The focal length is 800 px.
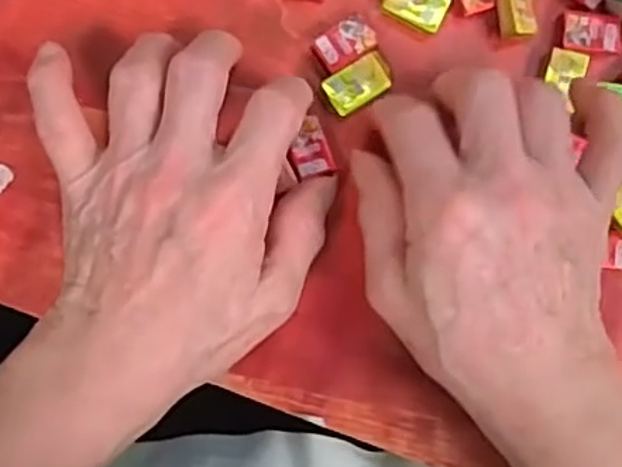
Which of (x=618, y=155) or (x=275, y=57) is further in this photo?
(x=275, y=57)

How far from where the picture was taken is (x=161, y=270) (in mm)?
274

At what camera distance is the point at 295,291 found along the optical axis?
0.963 ft

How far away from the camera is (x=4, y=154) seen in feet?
1.057

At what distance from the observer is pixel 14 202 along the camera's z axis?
0.321 m

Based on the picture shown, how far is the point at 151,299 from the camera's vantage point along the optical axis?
274 millimetres

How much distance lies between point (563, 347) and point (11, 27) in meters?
0.248

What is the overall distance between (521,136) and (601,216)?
4.2 cm

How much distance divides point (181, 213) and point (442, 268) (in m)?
0.091

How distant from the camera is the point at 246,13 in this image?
0.331 m

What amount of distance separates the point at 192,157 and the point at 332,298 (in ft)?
0.285

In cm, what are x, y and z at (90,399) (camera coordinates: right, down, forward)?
(-7.4, 5.6, 27.0)

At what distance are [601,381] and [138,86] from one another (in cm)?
19.5

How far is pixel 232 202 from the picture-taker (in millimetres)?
274

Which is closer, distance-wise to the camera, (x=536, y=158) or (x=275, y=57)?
(x=536, y=158)

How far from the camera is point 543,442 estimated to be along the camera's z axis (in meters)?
0.275

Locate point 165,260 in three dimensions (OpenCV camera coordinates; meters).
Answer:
(-0.050, 0.009, 0.274)

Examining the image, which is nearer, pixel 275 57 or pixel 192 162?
pixel 192 162

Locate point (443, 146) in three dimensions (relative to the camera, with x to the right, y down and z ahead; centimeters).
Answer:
(4.7, -3.1, 28.1)

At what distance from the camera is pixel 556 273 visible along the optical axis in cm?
27.6

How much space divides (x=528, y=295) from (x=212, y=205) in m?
0.113
